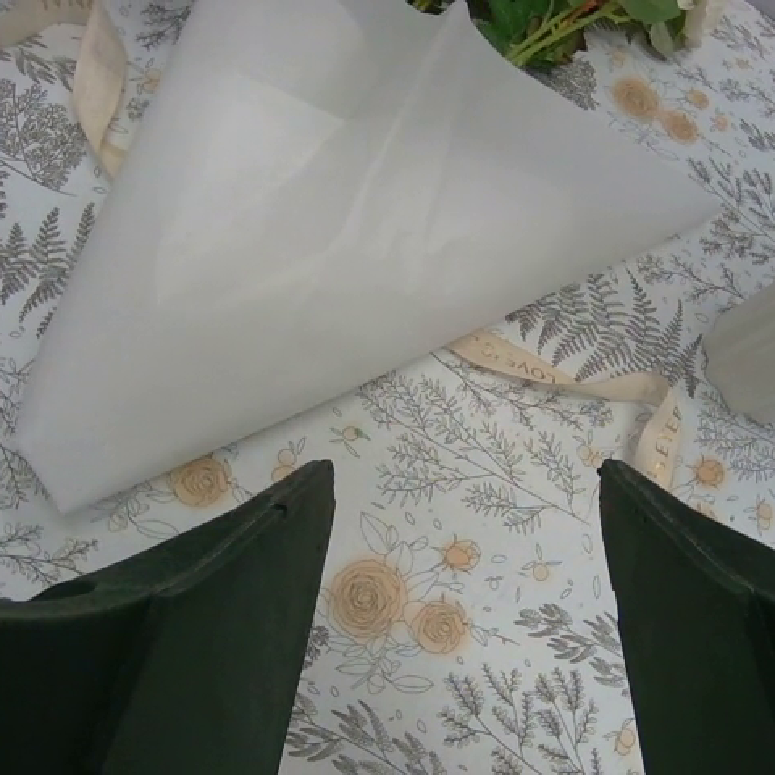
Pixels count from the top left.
Would a small move of the gripper to the camera's left take it farther from the pale peach ribbon at 102,65?
no
On which side of the pale peach ribbon at 102,65, right or left as the camera sees it, should a brace go so it doesn't tip when the gripper pulls it sideways?
right
